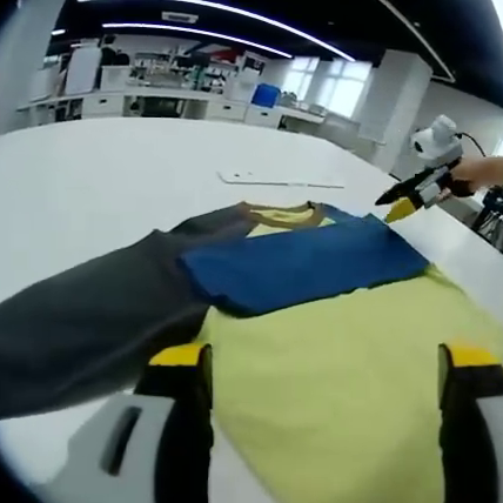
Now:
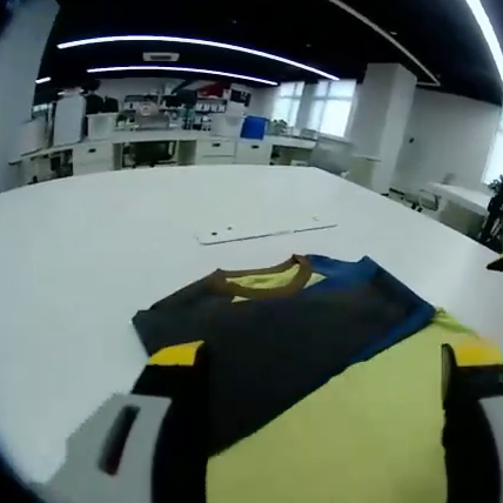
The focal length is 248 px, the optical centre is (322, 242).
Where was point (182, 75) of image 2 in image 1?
[198, 38]
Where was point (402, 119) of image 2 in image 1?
[412, 108]
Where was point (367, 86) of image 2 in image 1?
[382, 71]
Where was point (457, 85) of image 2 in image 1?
[471, 84]
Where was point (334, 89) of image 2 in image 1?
[348, 70]
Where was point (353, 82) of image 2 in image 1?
[368, 66]
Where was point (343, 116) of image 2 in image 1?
[354, 97]
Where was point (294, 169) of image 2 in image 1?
[305, 137]
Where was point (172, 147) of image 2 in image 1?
[180, 106]
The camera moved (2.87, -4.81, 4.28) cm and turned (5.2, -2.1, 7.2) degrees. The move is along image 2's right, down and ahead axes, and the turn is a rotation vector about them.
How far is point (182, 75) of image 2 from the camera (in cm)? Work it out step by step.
Same point in image 1: (198, 38)
Lens distortion: too large to triangulate
Depth ~ 457.3 cm
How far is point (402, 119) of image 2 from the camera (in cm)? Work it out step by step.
Same point in image 1: (412, 108)
Lens distortion: too large to triangulate
Depth ~ 423.2 cm
